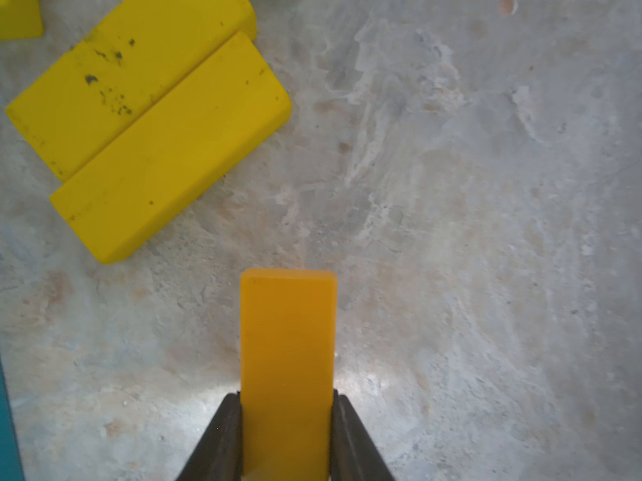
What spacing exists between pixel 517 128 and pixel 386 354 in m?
0.10

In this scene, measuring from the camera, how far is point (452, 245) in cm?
11.6

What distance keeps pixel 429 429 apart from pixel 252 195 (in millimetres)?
120

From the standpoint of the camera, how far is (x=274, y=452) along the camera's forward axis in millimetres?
75

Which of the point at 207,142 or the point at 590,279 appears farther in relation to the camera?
the point at 590,279

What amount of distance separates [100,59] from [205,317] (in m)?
0.09

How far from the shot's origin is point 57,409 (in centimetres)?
9.2

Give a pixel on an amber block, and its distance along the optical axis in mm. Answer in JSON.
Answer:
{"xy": [287, 365], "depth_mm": 75}

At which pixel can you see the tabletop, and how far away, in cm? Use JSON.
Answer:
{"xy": [498, 208], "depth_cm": 11.8}

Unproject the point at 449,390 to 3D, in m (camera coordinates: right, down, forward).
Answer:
(0.054, 0.061, 0.120)

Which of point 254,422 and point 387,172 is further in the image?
point 387,172

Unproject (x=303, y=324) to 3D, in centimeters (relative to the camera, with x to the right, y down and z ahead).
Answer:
(-0.5, 2.3, 7.5)

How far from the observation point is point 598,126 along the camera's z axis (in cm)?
12.2

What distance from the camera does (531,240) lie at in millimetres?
121

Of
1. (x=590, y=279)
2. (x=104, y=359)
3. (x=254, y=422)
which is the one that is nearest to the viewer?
(x=254, y=422)

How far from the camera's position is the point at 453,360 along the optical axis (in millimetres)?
120

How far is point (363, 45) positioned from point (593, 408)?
17.5 centimetres

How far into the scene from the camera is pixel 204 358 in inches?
4.00

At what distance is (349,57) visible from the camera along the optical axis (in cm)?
10.4
